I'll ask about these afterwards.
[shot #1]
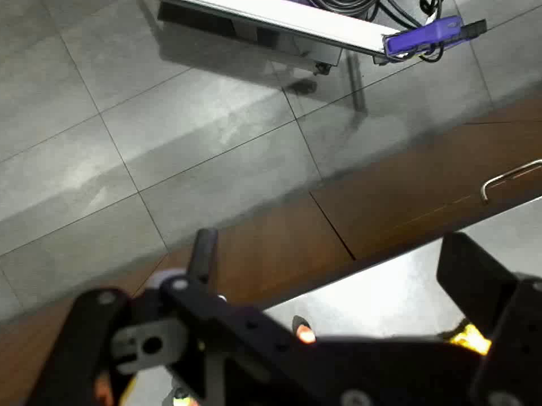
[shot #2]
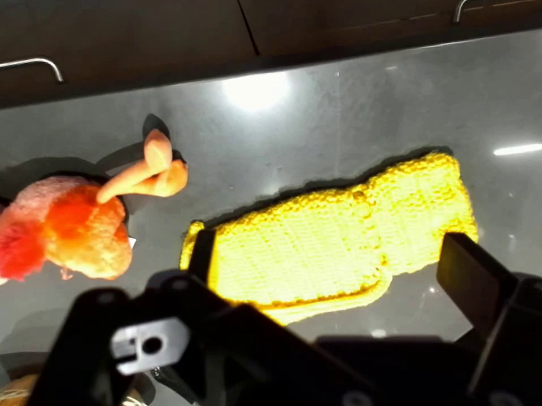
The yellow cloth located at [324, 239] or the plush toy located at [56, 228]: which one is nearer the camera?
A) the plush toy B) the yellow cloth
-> A) the plush toy
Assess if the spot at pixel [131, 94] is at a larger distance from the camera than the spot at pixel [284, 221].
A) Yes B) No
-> B) No
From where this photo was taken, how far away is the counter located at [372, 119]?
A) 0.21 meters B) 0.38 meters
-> B) 0.38 meters
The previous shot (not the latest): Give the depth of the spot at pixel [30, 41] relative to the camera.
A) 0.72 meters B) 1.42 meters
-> B) 1.42 meters
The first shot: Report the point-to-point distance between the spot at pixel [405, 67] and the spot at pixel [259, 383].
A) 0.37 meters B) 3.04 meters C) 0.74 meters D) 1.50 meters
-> D) 1.50 meters
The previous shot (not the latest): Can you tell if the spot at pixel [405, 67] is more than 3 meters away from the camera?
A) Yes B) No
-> B) No
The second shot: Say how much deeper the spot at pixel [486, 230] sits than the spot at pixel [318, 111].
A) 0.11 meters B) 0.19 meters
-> A) 0.11 meters
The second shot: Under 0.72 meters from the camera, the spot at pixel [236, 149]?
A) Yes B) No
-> A) Yes
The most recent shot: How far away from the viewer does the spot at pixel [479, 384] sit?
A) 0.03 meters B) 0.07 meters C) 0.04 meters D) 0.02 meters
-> B) 0.07 meters
